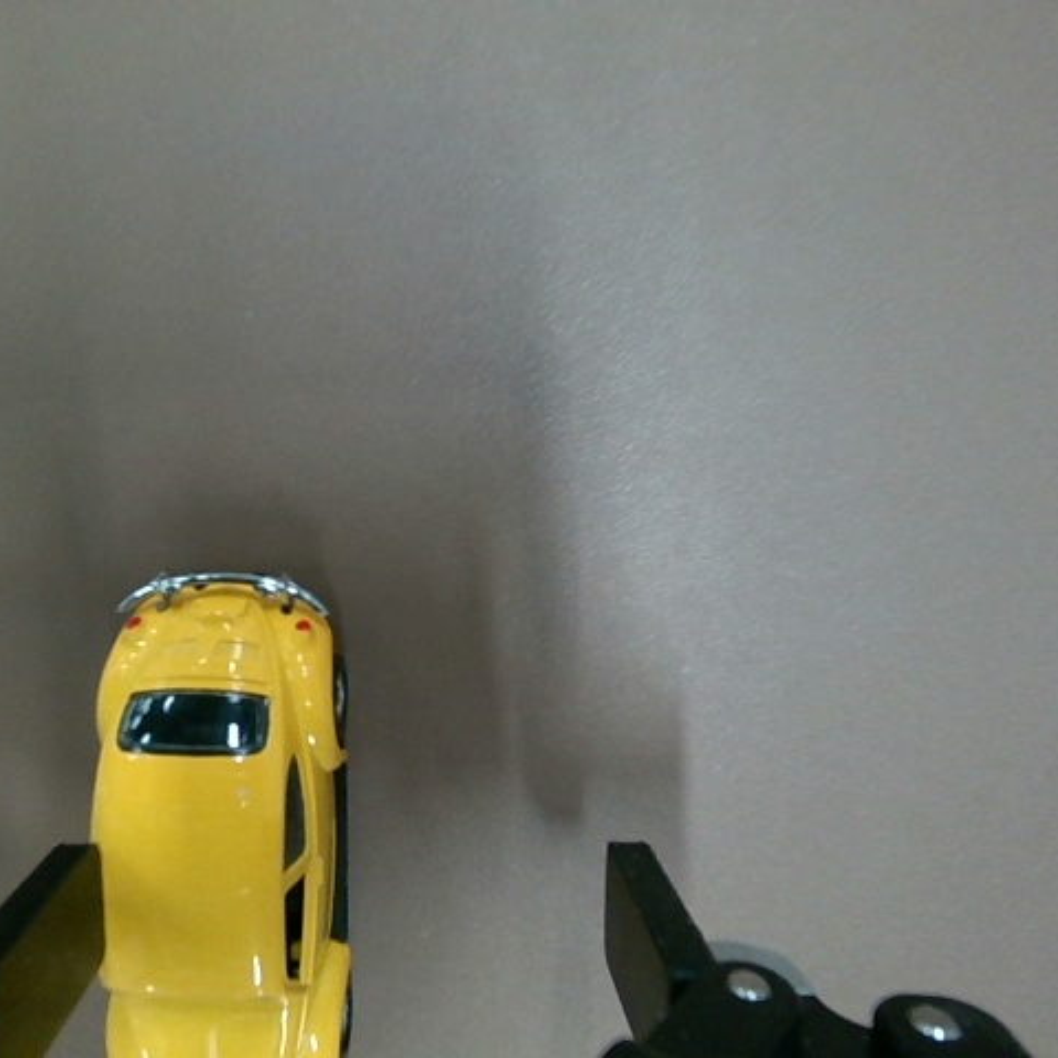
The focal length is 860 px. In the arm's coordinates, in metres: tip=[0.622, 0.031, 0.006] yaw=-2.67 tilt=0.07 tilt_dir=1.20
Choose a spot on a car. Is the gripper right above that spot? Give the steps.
Car: at (221, 827)
Going straight down, the gripper lands at: (365, 823)
Offset right in the picture ≈ -0.020 m
Offset up in the picture ≈ 0.016 m
Picture right, in the arm's axes = (cos(yaw), sin(yaw)) = (cos(-2.67), sin(-2.67)) = (-0.891, -0.454)
Picture up, in the arm's axes = (-sin(yaw), cos(yaw)) = (0.454, -0.891)
Move = offset right × picture right + offset up × picture up = -0.020 × (-0.891, -0.454) + 0.016 × (0.454, -0.891) = (0.025, -0.005) m
Goal = tip + move = (0.622, 0.031) + (0.025, -0.005) = (0.647, 0.026) m
Distance to move = √(0.025² + (-0.005)²) = 0.025 m
Lined up (within 0.02 m)? 0.025 ≥ 0.02, so no
